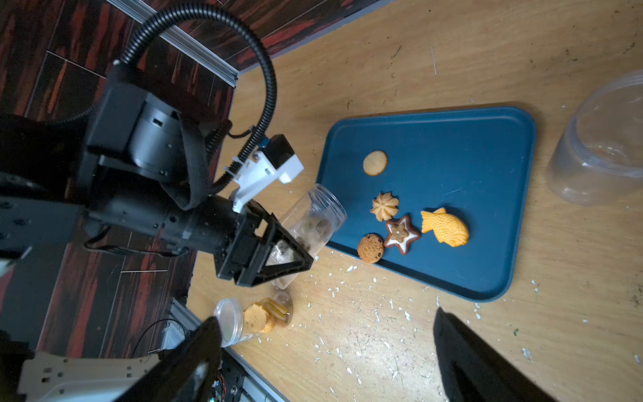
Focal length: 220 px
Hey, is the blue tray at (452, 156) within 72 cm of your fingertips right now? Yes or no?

Yes.

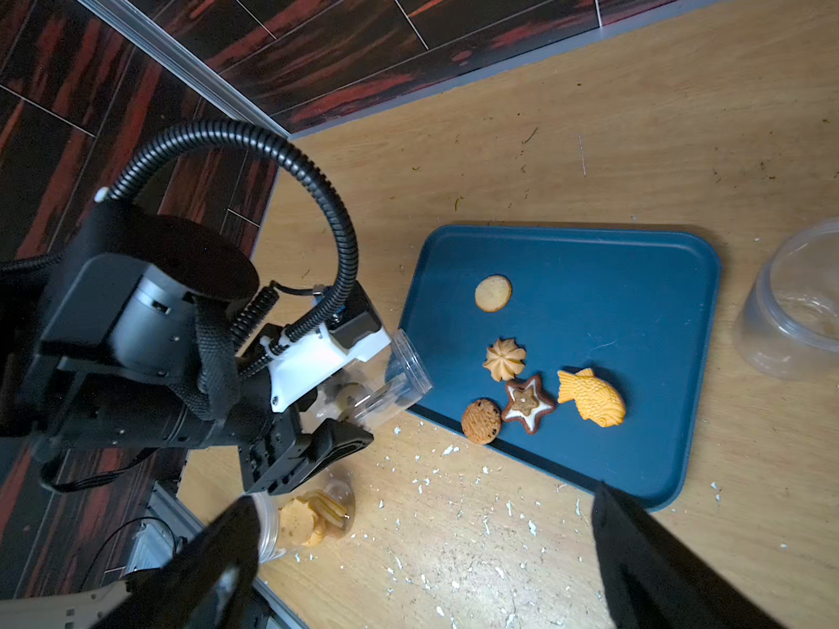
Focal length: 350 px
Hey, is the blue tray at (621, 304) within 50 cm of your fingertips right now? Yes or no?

Yes.

